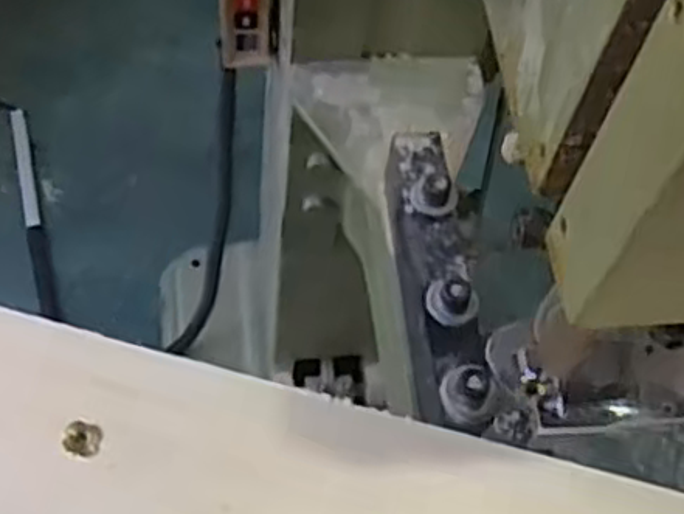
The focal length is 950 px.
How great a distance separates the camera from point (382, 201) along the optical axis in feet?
2.322

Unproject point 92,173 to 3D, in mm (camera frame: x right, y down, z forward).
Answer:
(-464, -155, 1729)

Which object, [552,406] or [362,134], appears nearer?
[552,406]

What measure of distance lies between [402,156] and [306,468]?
286 millimetres

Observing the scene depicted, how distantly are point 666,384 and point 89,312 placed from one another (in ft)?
4.034

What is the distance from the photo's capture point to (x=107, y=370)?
44.4 cm

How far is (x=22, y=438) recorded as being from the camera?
426 millimetres

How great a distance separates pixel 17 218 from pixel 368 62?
3.423ft

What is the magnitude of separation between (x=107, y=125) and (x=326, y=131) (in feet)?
3.838

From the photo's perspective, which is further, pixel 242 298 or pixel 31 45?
pixel 31 45

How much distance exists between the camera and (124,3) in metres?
1.926

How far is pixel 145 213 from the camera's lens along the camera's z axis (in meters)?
1.685

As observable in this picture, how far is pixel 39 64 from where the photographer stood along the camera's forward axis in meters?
1.897

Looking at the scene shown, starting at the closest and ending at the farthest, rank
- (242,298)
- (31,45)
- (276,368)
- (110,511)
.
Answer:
(110,511), (276,368), (242,298), (31,45)

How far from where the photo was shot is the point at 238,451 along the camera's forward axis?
43.3 centimetres

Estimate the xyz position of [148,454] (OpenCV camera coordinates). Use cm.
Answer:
(-8.8, 9.0, 43.1)

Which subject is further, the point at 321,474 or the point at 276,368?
the point at 276,368

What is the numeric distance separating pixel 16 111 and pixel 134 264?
1.375 ft

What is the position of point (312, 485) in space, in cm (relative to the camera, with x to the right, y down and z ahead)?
(-1.4, 10.2, 43.1)

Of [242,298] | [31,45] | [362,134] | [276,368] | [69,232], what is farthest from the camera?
[31,45]

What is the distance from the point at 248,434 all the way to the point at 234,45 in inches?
19.32

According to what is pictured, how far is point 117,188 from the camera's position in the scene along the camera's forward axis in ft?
5.620

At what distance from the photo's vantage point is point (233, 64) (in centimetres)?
85.8
